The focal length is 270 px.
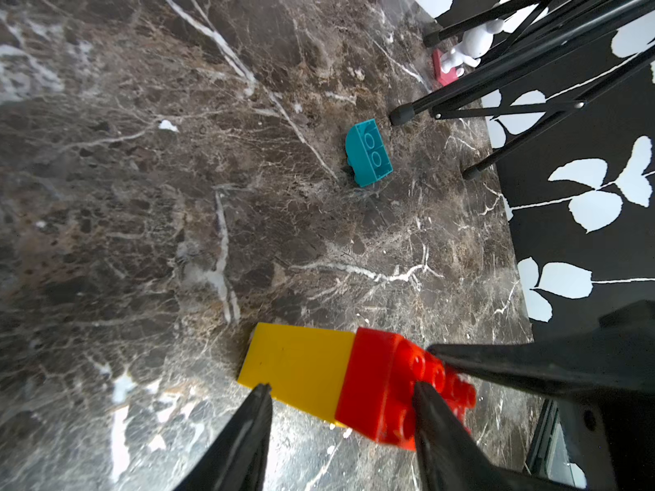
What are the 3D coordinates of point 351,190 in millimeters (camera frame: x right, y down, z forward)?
(21, -47, 247)

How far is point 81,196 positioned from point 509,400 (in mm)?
560

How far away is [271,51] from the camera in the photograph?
0.21 metres

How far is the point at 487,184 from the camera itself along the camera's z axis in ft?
1.73

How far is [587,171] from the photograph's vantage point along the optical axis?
546 millimetres

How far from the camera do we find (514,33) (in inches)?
12.91

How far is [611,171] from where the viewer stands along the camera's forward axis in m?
0.52

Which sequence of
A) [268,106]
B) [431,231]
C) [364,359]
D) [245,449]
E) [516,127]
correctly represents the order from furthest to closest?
1. [516,127]
2. [431,231]
3. [268,106]
4. [364,359]
5. [245,449]

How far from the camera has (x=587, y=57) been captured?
526 mm

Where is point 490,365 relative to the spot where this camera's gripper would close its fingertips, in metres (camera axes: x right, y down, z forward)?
(0.059, -0.005, 0.007)

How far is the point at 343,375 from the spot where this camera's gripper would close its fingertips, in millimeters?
10

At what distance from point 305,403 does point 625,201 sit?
724 mm

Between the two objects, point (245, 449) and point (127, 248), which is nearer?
point (245, 449)

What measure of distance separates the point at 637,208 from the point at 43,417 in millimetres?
810

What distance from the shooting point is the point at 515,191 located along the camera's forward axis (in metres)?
0.64

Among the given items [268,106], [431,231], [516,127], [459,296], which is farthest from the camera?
[516,127]

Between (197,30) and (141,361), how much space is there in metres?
0.18

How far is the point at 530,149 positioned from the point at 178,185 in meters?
0.73

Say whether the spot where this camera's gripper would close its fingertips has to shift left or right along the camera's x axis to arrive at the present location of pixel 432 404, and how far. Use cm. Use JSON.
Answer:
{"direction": "right", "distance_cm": 2.7}

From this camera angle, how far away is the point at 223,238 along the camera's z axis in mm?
163

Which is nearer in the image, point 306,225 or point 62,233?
point 62,233

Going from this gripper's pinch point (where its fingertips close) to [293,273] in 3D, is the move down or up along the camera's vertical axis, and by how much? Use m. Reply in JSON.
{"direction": "up", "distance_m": 0.030}

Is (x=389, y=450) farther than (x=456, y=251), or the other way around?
(x=456, y=251)

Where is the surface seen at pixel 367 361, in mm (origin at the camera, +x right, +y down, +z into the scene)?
(14, 39, 100)

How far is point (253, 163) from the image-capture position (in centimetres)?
18.3

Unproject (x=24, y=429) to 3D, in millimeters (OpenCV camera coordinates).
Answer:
(-109, 62, 104)

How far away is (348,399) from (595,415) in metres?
0.11
